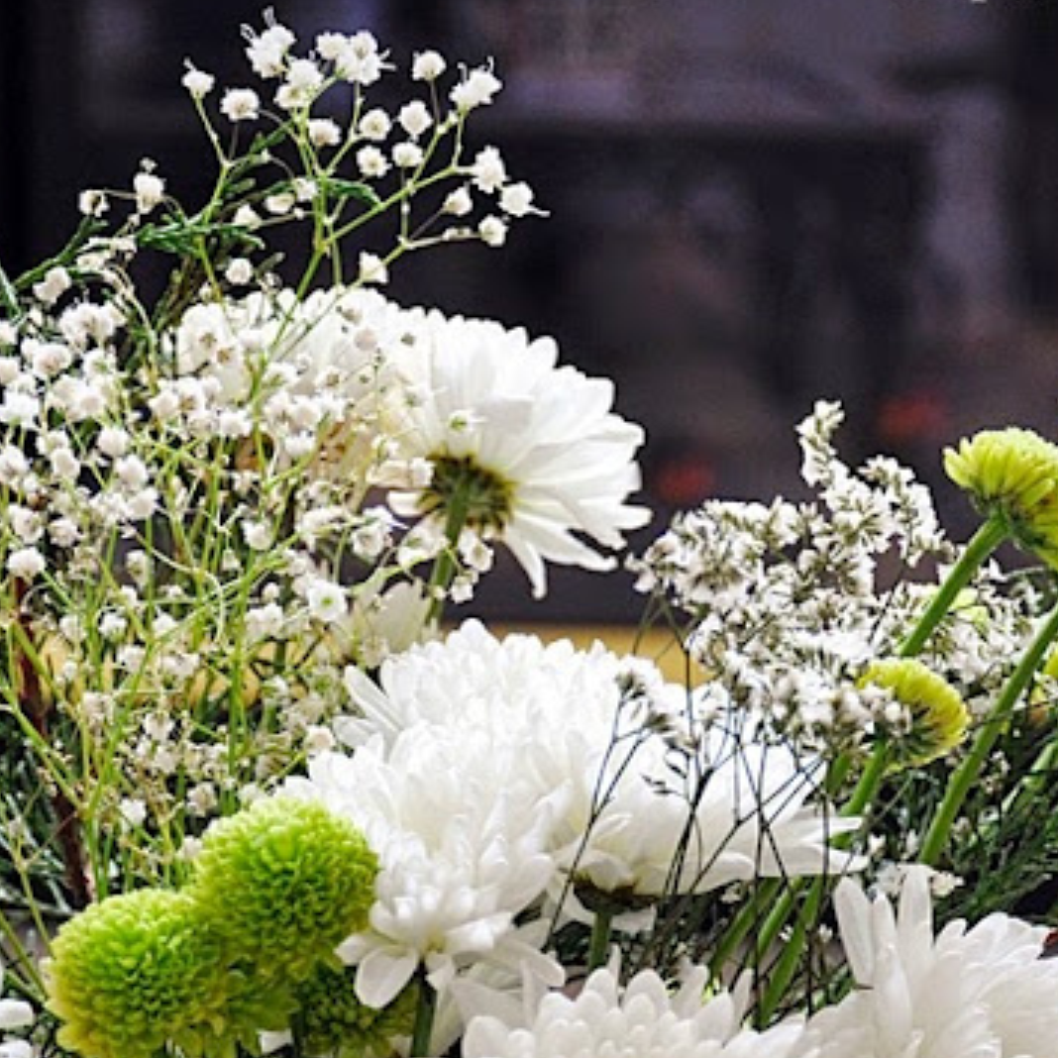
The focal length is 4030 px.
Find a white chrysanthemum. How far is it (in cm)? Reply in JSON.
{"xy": [539, 800], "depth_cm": 76.9}
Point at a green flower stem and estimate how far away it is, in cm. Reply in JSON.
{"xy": [872, 768], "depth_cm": 78.5}
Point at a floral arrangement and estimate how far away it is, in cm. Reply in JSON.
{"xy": [361, 830], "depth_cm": 76.4}
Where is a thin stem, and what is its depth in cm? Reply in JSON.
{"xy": [1020, 682], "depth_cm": 79.3}
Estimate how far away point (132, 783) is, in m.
0.830
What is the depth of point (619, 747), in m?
0.784
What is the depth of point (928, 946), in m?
0.772
